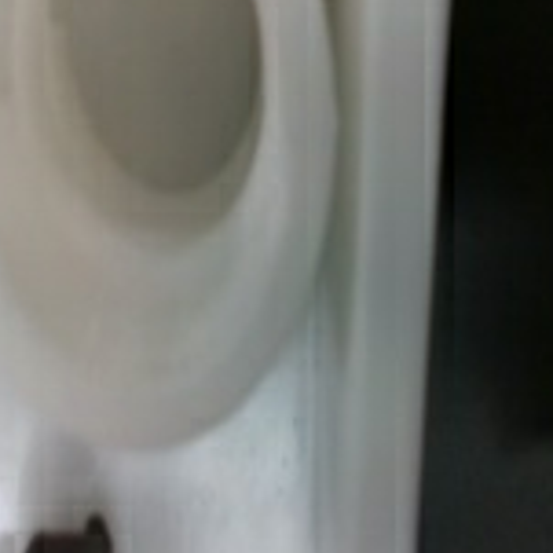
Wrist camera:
What is the distance between the camera and the surface at <254, 49>? Answer in a sentence.
It's 8.0cm away.

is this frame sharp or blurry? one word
Blurry

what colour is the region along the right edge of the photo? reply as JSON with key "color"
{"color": "black"}

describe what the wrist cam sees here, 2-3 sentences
A pale rounded form with an oval recess or opening fills the upper left, next to a light vertical strip. Beyond the strip the right side is a dark area, and a small dark shape pokes in at the bottom left. There isn't enough detail to say for sure what the objects are.

How far away from the viewer does the surface at <126, 9> sit? Tell me briefly.
7.8cm or so.

Report the depth value at the surface at <529, 162>. Answer in a sentence.
The depth is 8.7cm.

depth of the spot at <148, 82>
Tell me briefly.
About 8.0cm.

